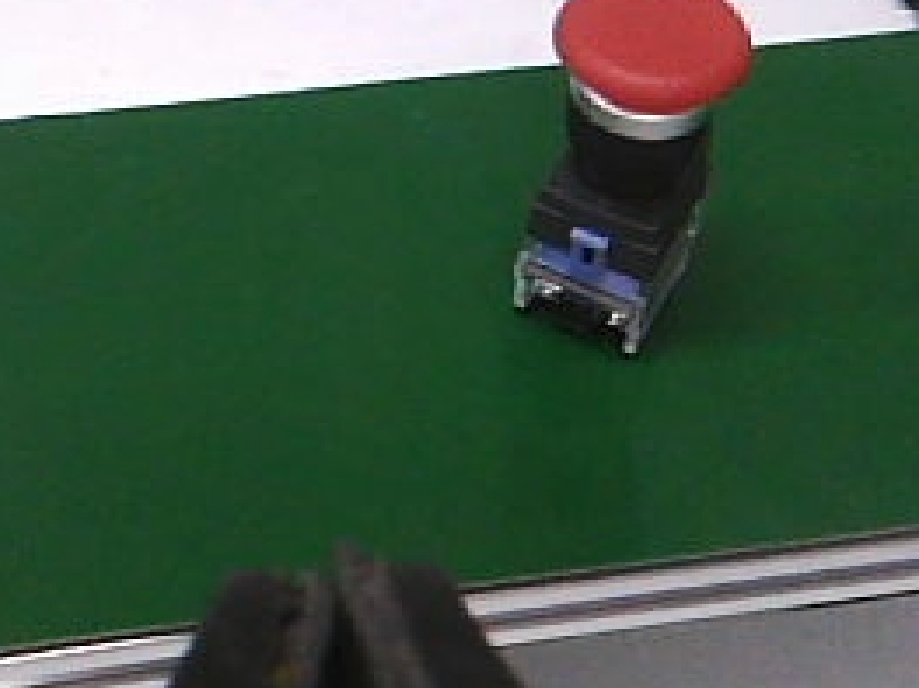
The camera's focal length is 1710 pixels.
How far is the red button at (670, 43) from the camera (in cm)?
30.3
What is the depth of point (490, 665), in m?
0.101
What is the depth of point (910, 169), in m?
0.410
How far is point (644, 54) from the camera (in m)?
0.310
